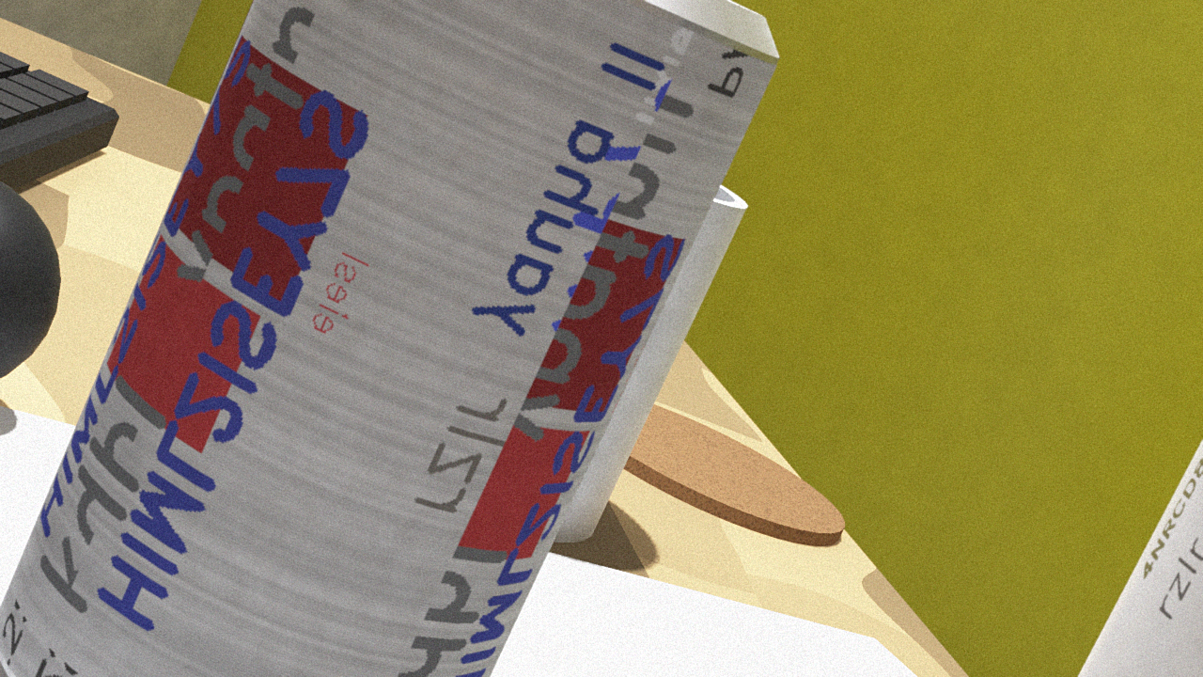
which one closer to camera, the coaster at x=730, y=480 or the surface at x=934, y=446? Answer in a sentence.
The nearer one is the coaster at x=730, y=480.
Determine whether the surface at x=1111, y=7 or the surface at x=64, y=76 is closer to the camera. Tell me briefly.
the surface at x=64, y=76
Between the surface at x=39, y=432 and the surface at x=706, y=68, which is further from where the shot was taken? Answer in a sentence.
The surface at x=39, y=432, it's more distant.
depth of the surface at x=1064, y=27
I need it in centimetres. No need to be exact. Answer in a sentence.
Its depth is about 330 cm.
Guess how far the surface at x=51, y=562 is from the lens. I need it in centimetres. No need to be exact. Answer in a sentence.
The camera is 27 cm from the surface at x=51, y=562.
